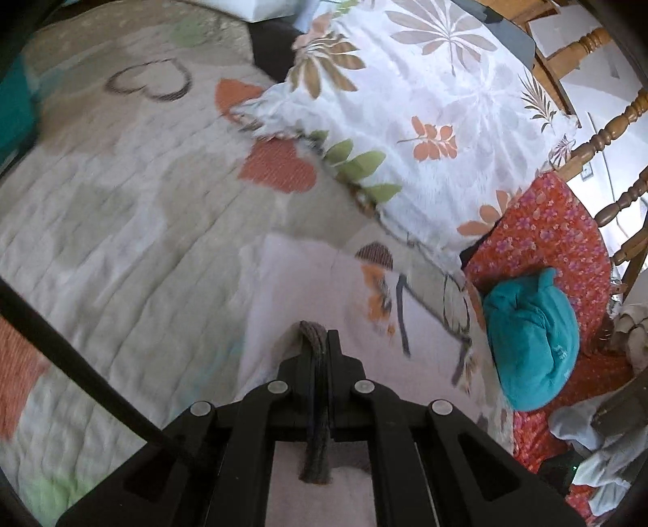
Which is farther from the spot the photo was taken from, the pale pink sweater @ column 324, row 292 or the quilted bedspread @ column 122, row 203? The pale pink sweater is farther.
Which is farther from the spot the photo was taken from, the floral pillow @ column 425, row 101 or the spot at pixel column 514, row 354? The spot at pixel column 514, row 354 is farther.
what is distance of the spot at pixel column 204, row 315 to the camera 15.6 centimeters.
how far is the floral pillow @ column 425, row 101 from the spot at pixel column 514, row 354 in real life My estimate is 47.8 centimeters.
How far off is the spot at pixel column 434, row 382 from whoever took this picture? Around 25.3 centimeters.
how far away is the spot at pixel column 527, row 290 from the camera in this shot Somewhere near 40.8 centimeters.
